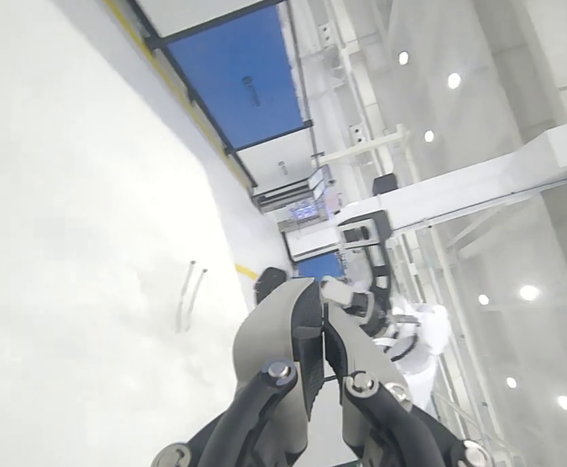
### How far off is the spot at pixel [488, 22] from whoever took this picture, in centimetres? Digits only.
333.2

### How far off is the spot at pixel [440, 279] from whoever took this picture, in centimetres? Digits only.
370.9

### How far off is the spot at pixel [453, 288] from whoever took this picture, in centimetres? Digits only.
356.0

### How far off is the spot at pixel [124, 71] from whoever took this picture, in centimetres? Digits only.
147.6

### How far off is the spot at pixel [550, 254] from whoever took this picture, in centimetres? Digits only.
289.6

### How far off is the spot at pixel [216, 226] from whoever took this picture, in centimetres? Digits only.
65.9

